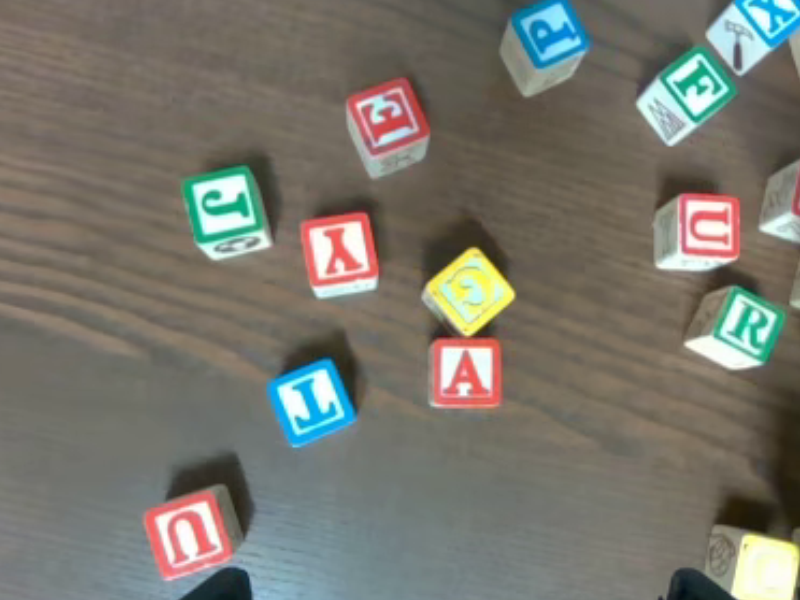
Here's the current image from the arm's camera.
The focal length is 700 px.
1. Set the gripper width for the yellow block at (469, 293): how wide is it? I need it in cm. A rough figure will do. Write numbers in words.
three centimetres
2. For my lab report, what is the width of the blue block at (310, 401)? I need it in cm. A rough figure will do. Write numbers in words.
three centimetres
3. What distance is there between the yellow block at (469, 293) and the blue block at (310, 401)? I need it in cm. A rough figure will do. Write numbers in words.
eight centimetres
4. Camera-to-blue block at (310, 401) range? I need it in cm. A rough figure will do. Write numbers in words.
thirty centimetres
